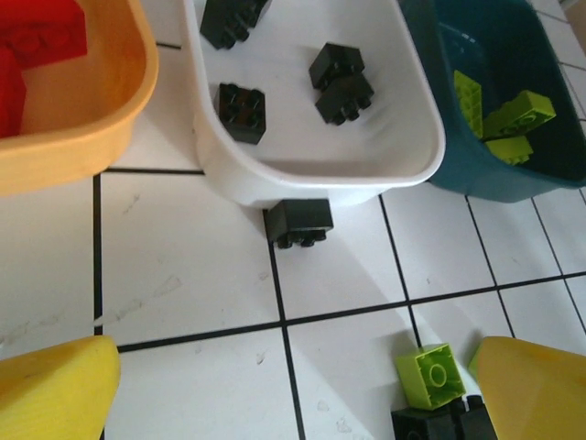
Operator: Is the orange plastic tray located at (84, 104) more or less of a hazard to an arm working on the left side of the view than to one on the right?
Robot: more
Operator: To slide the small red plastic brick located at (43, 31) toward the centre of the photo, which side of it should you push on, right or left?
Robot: left
